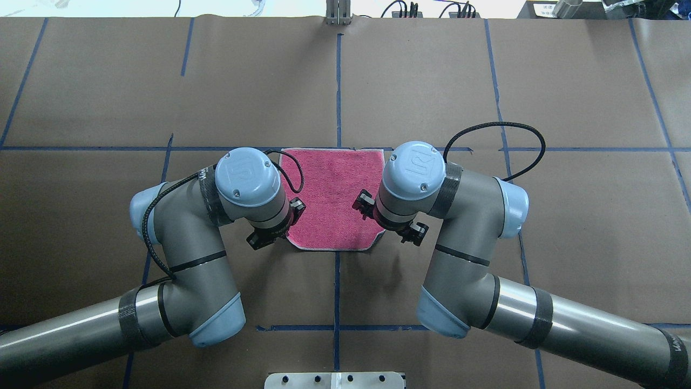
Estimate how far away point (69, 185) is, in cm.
85.7
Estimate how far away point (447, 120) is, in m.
0.93
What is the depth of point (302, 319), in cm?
76.1
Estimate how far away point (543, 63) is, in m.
0.98
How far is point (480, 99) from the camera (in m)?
0.94
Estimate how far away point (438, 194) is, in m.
0.50
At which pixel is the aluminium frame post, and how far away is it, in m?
(338, 12), 0.991 m
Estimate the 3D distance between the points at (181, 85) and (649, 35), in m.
1.25
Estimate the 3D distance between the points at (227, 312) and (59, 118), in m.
0.77
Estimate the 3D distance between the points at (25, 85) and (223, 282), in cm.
87.4
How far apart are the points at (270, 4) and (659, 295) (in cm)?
127.6
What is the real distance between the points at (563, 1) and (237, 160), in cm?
107.5
